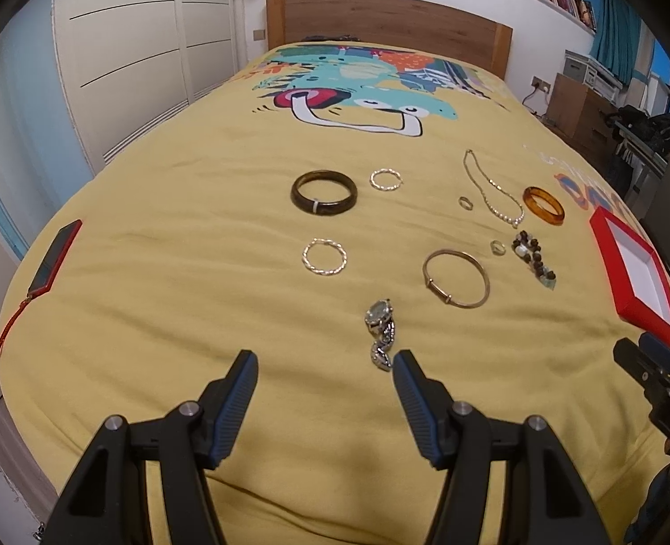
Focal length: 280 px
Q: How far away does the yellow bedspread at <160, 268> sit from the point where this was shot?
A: about 0.237m
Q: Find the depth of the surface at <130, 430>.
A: about 0.058m
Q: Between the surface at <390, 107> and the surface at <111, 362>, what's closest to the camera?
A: the surface at <111, 362>
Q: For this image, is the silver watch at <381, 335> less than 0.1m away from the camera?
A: no
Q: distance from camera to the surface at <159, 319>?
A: about 0.201m
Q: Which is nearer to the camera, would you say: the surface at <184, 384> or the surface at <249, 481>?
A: the surface at <249, 481>
